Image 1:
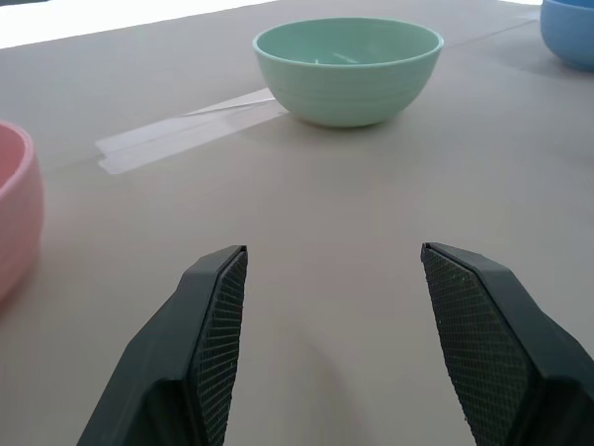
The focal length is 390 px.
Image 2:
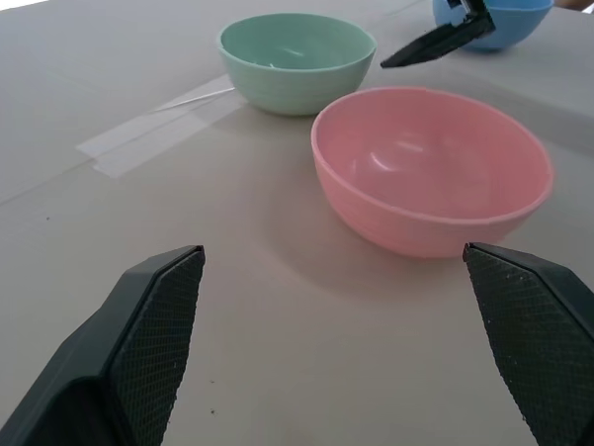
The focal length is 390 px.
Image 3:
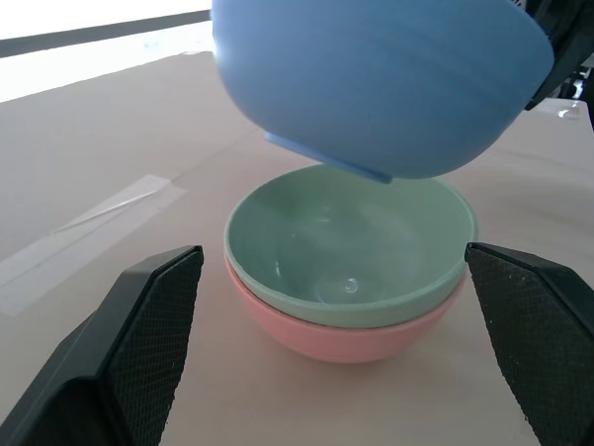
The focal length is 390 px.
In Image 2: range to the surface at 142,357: 6.6 cm
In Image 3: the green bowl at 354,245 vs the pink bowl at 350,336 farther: the green bowl
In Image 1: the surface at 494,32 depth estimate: 53.8 cm
